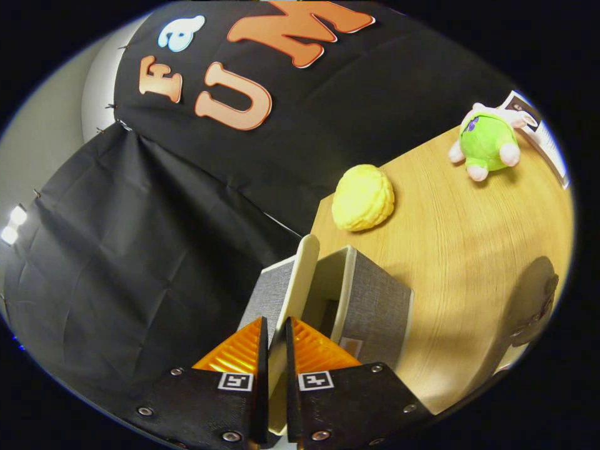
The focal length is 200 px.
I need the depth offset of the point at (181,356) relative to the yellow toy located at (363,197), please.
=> 5.7 inches
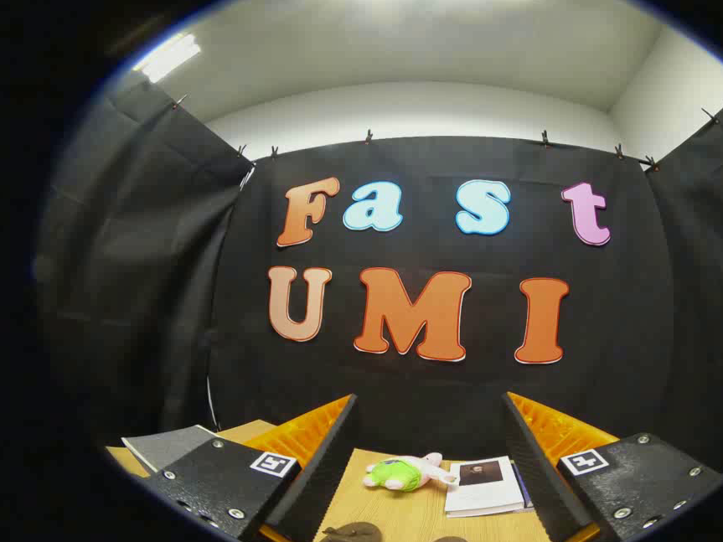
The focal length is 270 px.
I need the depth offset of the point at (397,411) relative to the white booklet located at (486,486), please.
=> 15.1 inches
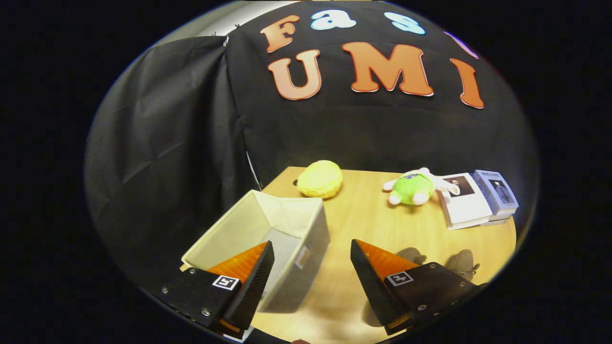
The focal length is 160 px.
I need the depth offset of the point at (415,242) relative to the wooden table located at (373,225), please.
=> -3.7 inches
